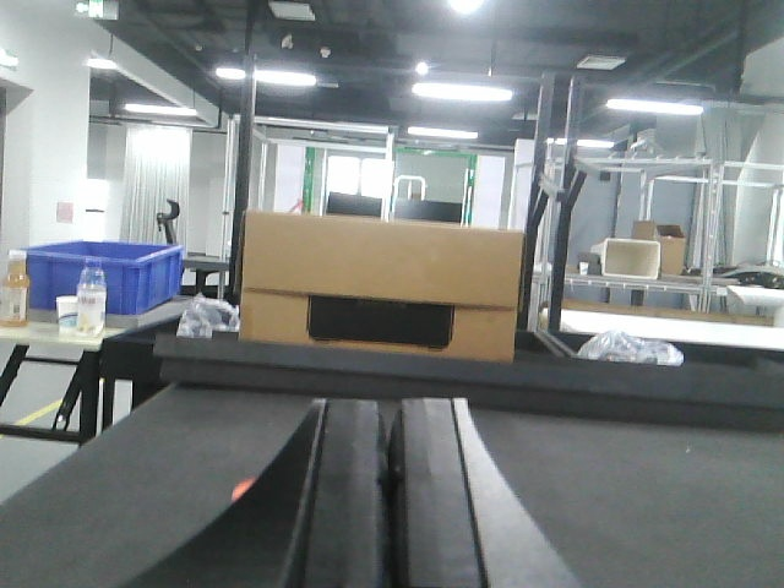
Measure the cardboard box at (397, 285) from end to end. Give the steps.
Real span ≈ 46.0 cm
Edge pixels: (242, 272), (517, 296)
Span in pixels = √((517 − 242)² + (296 − 272)²) = 276 px
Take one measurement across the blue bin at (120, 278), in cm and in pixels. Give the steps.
Real span ≈ 44.9 cm
Edge pixels: (31, 278), (180, 278)
Span in pixels = 180 − 31 = 149 px
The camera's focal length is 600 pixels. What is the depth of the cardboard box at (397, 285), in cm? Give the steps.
Depth = focal length × real span ÷ span in pixels = 600 × 46.0 ÷ 276 = 100.0 cm
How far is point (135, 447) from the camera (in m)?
0.739
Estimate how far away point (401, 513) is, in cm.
8.2
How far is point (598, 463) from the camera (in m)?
0.778
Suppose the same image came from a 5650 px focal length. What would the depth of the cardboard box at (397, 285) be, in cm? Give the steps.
Depth = focal length × real span ÷ span in pixels = 5650 × 46.0 ÷ 276 = 941.7 cm
